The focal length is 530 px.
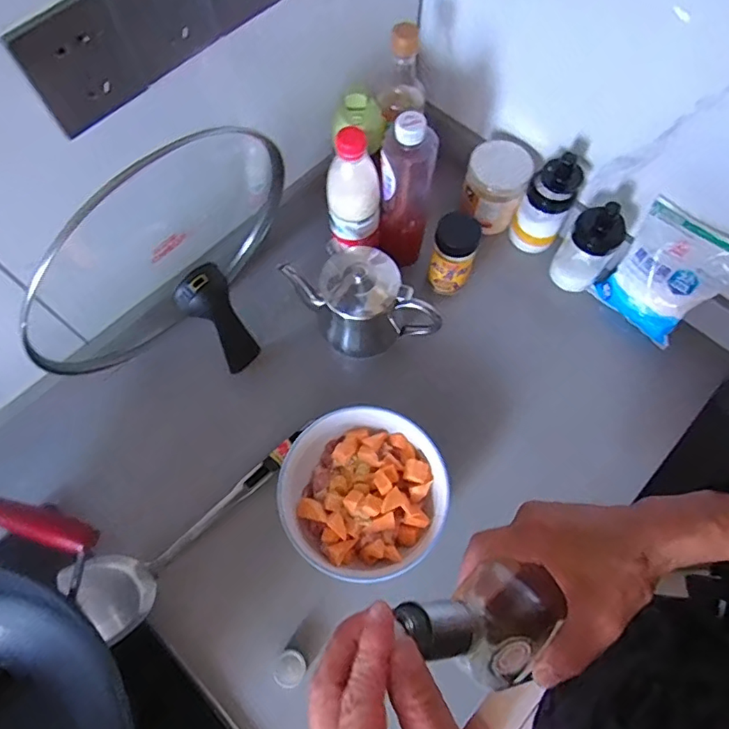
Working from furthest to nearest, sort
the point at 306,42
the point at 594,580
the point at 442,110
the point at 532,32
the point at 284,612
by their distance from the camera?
the point at 442,110 → the point at 306,42 → the point at 532,32 → the point at 284,612 → the point at 594,580

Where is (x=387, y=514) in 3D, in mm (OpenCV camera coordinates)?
(25, 165, 576)

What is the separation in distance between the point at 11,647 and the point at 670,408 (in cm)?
87.7

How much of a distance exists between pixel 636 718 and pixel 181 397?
0.721 m

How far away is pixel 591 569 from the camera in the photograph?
0.338m

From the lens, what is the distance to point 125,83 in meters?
0.456

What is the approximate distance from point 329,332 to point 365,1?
0.450 metres

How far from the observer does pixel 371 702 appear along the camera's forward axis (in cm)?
24.9

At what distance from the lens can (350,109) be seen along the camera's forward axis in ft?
2.128

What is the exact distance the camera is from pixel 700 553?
344 mm

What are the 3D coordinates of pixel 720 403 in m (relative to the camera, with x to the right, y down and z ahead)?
(0.941, 0.104, 1.389)

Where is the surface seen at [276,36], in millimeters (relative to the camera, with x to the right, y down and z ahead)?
(-116, -430, 690)

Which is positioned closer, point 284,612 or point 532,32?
point 284,612

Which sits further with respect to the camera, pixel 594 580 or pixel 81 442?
pixel 81 442

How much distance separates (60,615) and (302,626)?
23.8 cm

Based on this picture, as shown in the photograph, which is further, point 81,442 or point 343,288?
point 81,442

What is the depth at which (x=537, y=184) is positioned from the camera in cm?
67.2

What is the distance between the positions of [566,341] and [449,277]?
0.264 m

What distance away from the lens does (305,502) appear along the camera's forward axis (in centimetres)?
59.2

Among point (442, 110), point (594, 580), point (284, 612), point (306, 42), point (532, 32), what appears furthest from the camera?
point (442, 110)

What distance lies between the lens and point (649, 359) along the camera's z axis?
0.788 metres

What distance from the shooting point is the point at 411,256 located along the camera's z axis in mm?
812

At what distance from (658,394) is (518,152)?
421 millimetres
